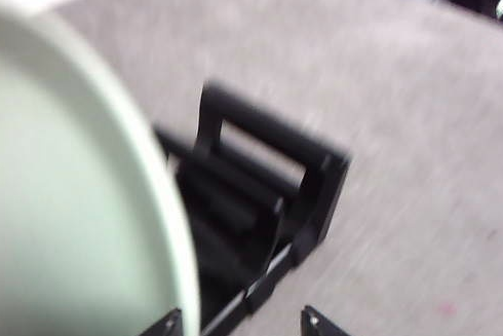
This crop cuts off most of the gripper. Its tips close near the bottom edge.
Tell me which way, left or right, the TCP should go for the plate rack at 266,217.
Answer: I'm going with right.
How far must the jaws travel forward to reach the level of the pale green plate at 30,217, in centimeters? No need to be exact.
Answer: About 7 centimeters.
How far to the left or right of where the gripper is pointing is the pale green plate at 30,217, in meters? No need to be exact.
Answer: Approximately 0.09 meters to the left.
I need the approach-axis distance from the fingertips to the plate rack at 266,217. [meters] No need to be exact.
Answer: Close to 0.14 meters.
